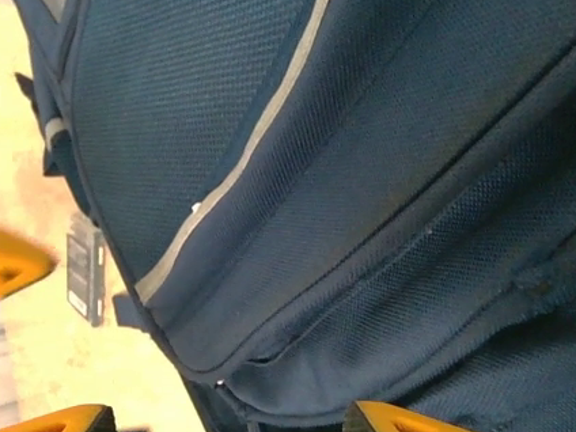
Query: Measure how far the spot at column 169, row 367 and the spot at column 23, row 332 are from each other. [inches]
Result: Close to 13.3 inches.
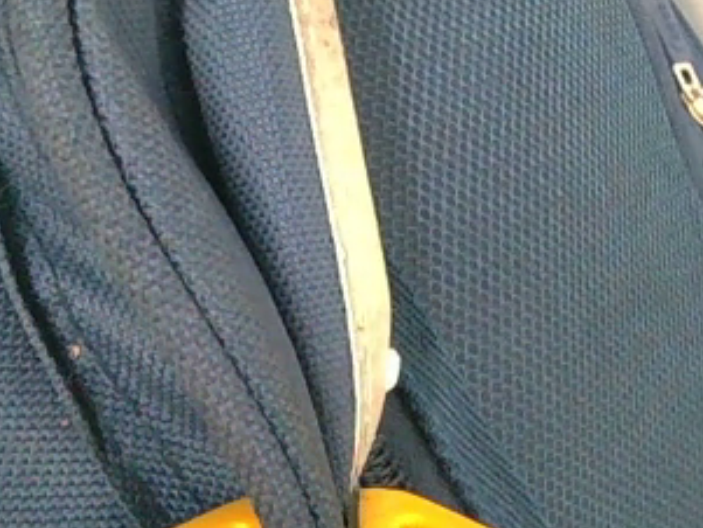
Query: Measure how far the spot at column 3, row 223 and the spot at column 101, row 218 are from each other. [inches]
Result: Close to 1.1 inches.
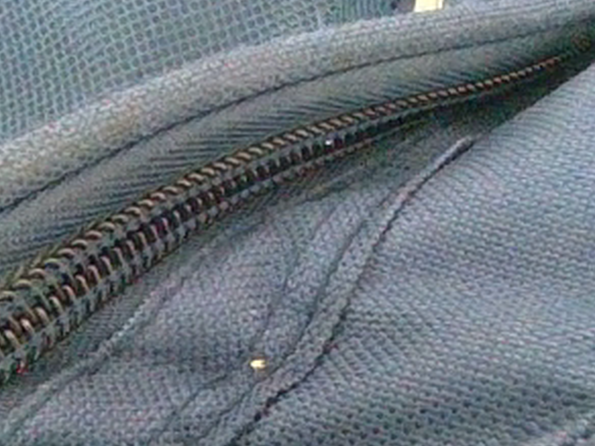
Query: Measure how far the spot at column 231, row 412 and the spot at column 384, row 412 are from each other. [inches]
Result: Close to 0.5 inches.
